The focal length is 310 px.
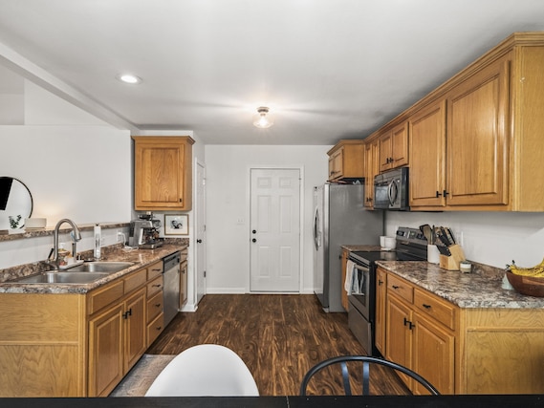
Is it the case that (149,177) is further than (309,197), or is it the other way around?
(309,197)

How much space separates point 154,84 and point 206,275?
316 centimetres

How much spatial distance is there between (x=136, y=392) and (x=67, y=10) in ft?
8.33

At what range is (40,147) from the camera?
3.73 meters

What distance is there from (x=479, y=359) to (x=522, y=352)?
22 centimetres

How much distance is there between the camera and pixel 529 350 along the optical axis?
1.60m

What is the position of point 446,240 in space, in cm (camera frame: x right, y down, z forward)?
(150, 31, 264)

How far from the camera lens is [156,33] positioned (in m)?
1.81

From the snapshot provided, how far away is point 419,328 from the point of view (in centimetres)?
206

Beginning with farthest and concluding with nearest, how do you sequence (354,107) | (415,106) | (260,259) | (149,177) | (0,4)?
(260,259), (149,177), (354,107), (415,106), (0,4)

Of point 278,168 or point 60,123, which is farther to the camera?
point 278,168

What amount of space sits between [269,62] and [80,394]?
2414 millimetres

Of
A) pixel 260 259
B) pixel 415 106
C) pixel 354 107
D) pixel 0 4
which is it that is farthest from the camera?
pixel 260 259

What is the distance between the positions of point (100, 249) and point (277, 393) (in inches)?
84.9

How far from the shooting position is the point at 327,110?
320 cm

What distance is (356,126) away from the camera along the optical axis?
389 centimetres

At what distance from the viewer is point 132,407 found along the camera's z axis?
2.36 feet

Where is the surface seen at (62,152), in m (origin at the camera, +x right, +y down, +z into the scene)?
(-2.58, -0.64, 3.73)

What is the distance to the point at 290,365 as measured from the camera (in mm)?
2665

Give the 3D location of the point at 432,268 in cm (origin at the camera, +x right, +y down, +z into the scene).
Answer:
(128, 52, 246)

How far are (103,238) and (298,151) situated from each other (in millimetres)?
3071

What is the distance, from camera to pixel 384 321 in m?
2.62

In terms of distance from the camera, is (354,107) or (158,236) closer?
(354,107)
